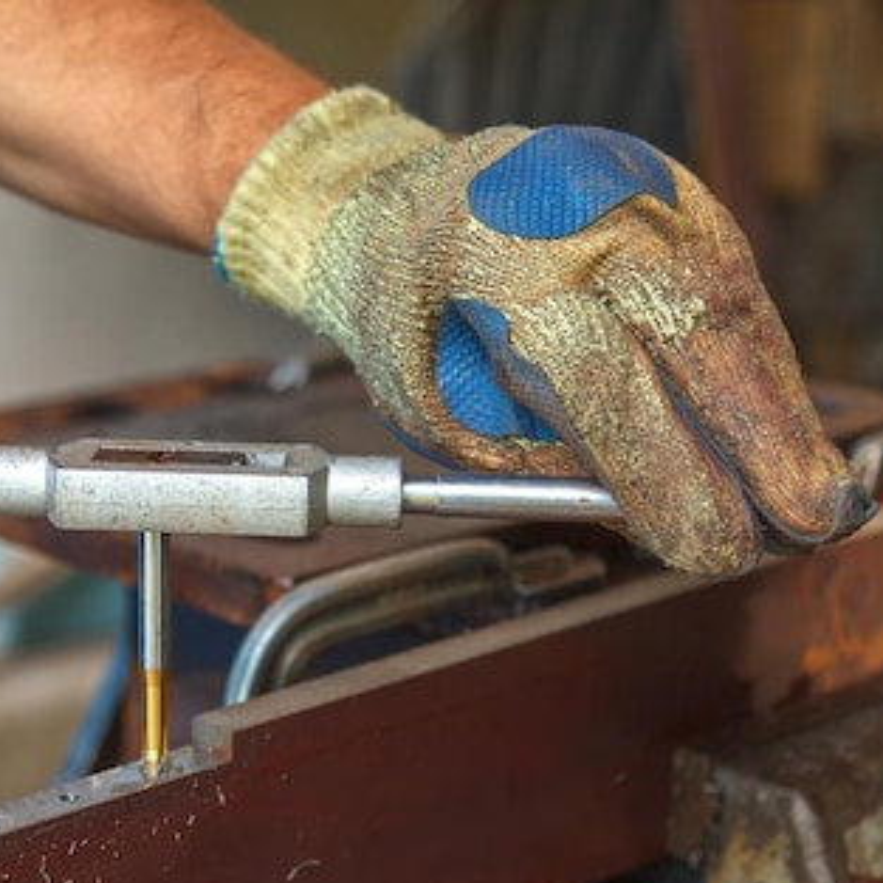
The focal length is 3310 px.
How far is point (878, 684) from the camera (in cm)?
100.7
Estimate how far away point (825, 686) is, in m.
0.992
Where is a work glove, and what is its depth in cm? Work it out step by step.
Location: (545, 320)
Endpoints: (263, 150), (867, 506)
Size in pixels = √((867 - 263)² + (506 - 150)²) = 701 px
True size ≈ 17.9 cm
Depth = focal length · true size / size in pixels = 3310 · 17.9 / 701 = 84.5 cm
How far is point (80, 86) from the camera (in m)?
1.012
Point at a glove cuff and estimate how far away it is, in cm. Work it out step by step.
Location: (308, 196)
Endpoints: (244, 291), (379, 94)
Size in pixels = √((379 - 244)² + (291 - 94)²) = 239 px
True size ≈ 7.0 cm
Depth = focal length · true size / size in pixels = 3310 · 7.0 / 239 = 96.9 cm
